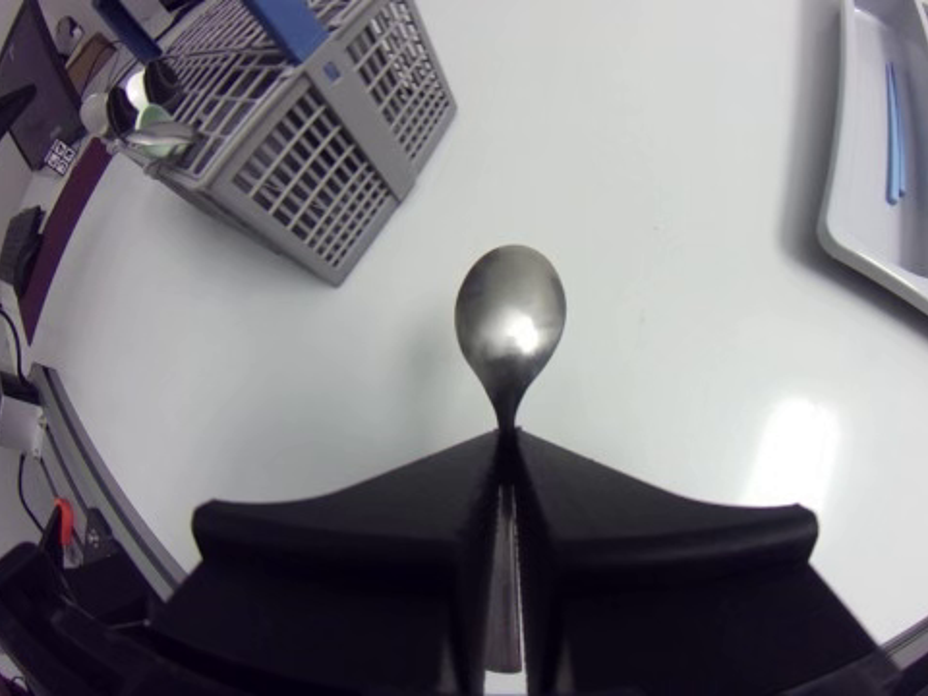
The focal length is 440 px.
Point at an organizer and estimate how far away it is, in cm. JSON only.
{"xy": [321, 128], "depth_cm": 17.7}
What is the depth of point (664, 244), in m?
0.213
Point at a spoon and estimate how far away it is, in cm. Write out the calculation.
Pixel: (511, 296)
Edges: (455, 310), (550, 358)
Size in pixels = √((550 - 455)² + (358 - 310)²) = 106 px
True size ≈ 2.8 cm
Distance from the camera = focal length · true size / size in pixels = 440 · 2.8 / 106 = 11.6 cm
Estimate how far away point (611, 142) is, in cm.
23.9
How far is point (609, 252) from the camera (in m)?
0.218
